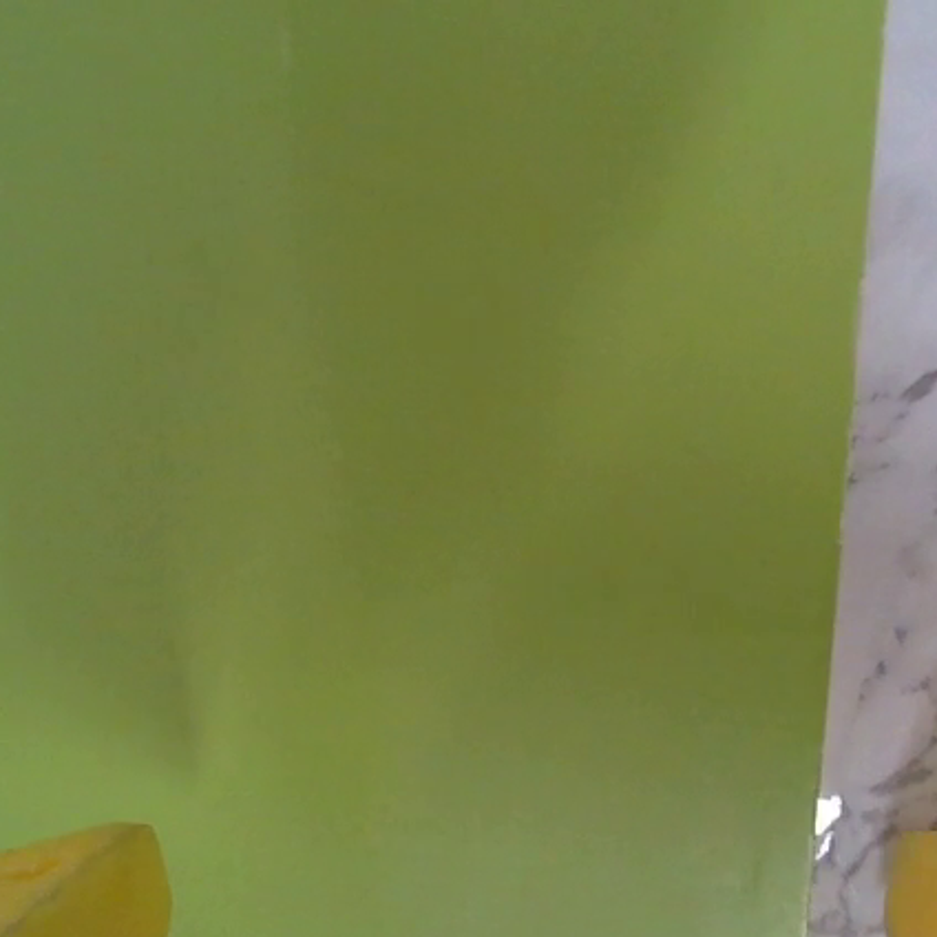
Q: Before grasping the cover near (345, 485), what lateral and vertical alignment move is needed?
A: It needs 2.0 centimetres to the left and 3.6 centimetres up.
Q: How far should the end effector advance along its axis to be level with the cover near (345, 485)?
A: Approximately 2.0 centimetres.
